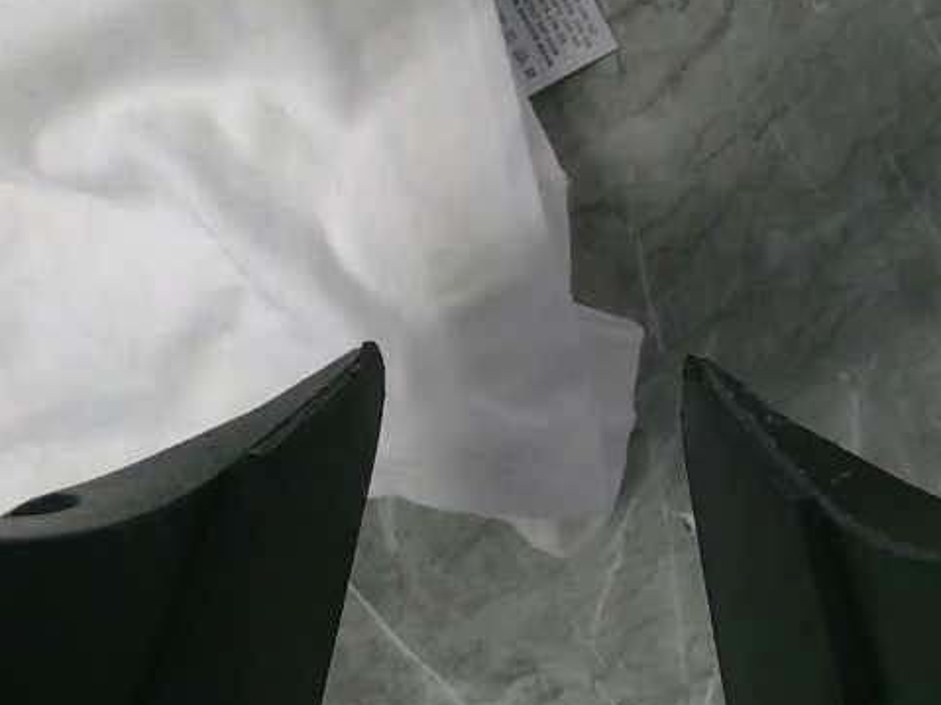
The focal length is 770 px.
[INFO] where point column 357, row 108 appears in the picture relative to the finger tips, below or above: above
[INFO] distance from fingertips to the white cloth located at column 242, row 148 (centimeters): 7.6
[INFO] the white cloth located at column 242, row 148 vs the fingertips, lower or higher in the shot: higher
